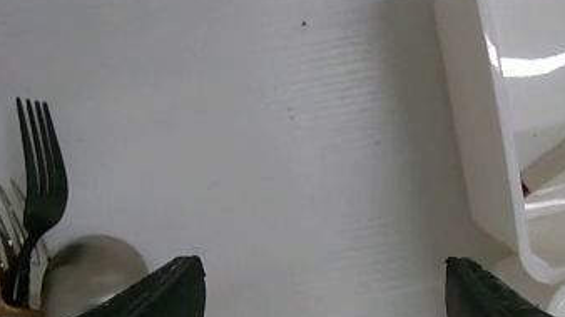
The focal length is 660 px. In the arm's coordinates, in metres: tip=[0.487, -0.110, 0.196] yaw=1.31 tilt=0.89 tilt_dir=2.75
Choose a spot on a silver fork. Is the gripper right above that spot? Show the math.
Silver fork: pixel (0, 227)
Going straight down, the gripper lands at: (281, 229)
Error right in the picture ≈ -0.129 m
Error up in the picture ≈ 0.004 m
Picture right, in the arm's axes = (cos(yaw), sin(yaw)) = (cos(1.31), sin(1.31)) = (0.258, 0.966)
Picture up, in the arm's axes = (-sin(yaw), cos(yaw)) = (-0.966, 0.258)
Move = error right · picture right + error up · picture up = -0.129 · (0.258, 0.966) + 0.004 · (-0.966, 0.258) = (-0.037, -0.124) m
Goal = tip + move = (0.487, -0.110) + (-0.037, -0.124) = (0.450, -0.234) m
Distance to move = √((-0.037)² + (-0.124)²) = 0.129 m
Lined up (within 0.02 m)? 0.129 ≥ 0.02, so no
